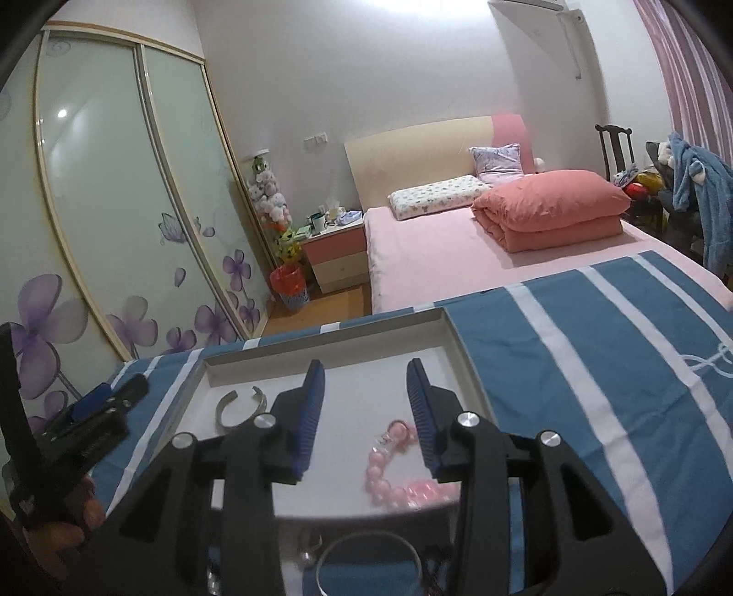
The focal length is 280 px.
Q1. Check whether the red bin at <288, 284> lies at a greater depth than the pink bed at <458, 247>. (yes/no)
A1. Yes

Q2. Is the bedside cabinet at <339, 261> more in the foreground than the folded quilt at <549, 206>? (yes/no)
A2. No

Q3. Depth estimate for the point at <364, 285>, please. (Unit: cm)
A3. About 206.6 centimeters

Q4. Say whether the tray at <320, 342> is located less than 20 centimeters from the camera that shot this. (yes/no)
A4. No

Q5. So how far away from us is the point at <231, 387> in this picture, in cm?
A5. About 32.3 centimeters

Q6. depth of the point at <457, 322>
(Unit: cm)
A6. About 32.0 centimeters

